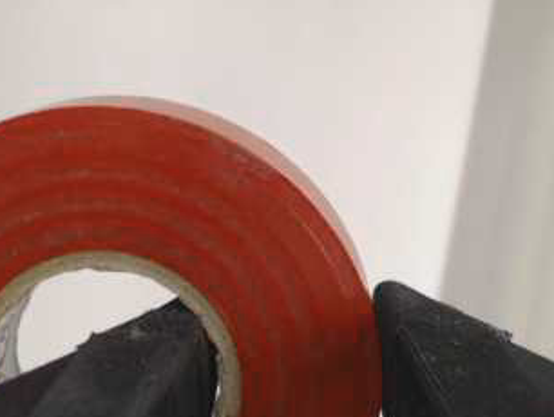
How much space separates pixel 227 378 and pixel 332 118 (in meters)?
0.189

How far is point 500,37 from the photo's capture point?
0.327m

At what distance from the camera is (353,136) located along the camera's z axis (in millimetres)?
327

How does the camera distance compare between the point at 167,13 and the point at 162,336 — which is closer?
the point at 162,336

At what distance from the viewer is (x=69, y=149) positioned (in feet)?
0.460

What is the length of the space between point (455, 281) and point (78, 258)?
19.4 cm

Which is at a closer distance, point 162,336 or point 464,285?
point 162,336

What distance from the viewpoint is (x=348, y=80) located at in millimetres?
328

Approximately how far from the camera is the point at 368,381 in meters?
0.145

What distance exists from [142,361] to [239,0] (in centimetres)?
22.0

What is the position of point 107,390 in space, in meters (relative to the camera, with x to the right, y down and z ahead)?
(-0.017, 0.018, 0.113)

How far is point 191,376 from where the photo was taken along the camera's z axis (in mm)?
131

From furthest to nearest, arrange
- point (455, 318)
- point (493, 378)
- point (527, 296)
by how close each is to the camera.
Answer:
point (527, 296)
point (455, 318)
point (493, 378)

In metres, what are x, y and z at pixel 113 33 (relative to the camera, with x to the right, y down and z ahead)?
(-0.047, -0.050, 0.332)

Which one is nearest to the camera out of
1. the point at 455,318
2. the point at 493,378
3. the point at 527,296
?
the point at 493,378

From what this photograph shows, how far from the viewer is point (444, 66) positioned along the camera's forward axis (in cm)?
32.7

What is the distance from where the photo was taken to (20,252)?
0.143 metres

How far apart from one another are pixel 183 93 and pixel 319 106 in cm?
3.9

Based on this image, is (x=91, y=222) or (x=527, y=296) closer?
(x=91, y=222)

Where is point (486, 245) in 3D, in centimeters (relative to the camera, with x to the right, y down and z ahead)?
(5.9, 1.0, 32.2)

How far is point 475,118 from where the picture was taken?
0.326 m

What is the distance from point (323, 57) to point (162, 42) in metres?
0.046

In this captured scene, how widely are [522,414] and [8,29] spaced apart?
0.852 feet
